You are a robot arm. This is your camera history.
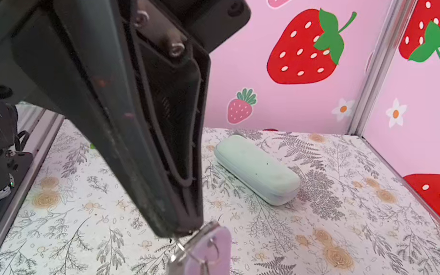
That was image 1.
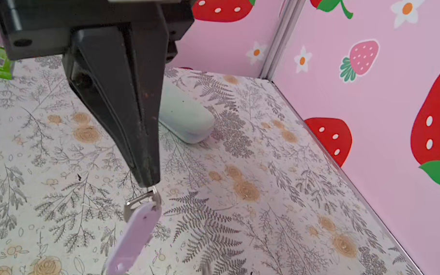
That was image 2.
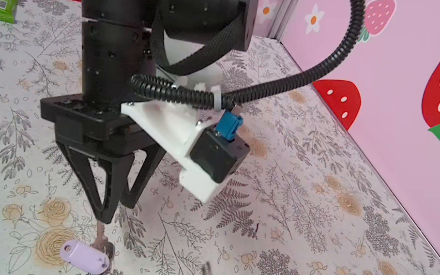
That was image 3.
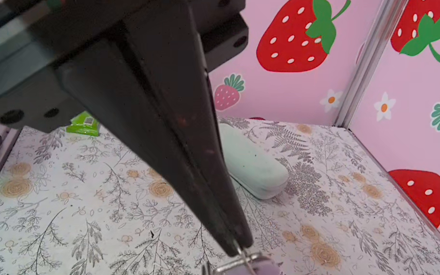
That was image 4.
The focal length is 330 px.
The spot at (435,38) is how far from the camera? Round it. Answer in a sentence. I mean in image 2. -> The estimated depth of the spot at (435,38) from the camera is 55 cm.
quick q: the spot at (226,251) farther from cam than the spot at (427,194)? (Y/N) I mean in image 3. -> N
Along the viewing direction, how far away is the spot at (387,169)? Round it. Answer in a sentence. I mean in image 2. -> Judging by eye, the spot at (387,169) is 61 cm from the camera.
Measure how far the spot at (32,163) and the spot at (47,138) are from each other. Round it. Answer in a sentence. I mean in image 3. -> The spot at (47,138) lies at a distance from the spot at (32,163) of about 4 cm.
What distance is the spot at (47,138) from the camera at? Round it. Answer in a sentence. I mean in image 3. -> The distance between the lens and the spot at (47,138) is 40 cm.
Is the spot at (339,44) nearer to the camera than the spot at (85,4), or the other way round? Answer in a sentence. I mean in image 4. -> Of the spot at (85,4) and the spot at (339,44), the one in front from the camera's view is the spot at (85,4).
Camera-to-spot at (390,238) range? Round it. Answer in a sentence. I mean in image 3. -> The z-distance from the camera to the spot at (390,238) is 48 cm.
